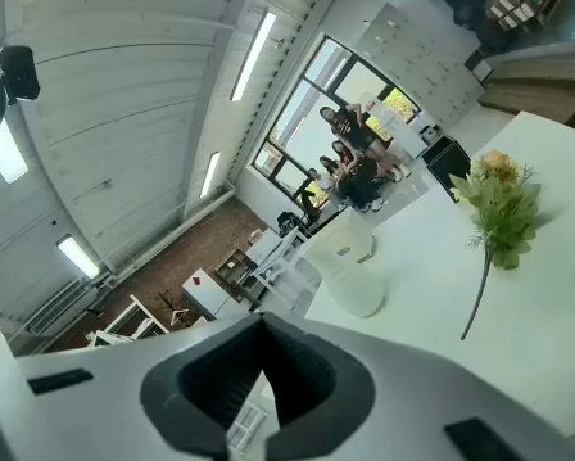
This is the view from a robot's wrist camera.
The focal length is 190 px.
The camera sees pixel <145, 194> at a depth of 257 centimeters.
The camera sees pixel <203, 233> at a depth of 436 centimeters.
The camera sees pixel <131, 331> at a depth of 280 centimeters.
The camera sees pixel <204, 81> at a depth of 187 centimeters.
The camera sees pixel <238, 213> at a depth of 503 centimeters.
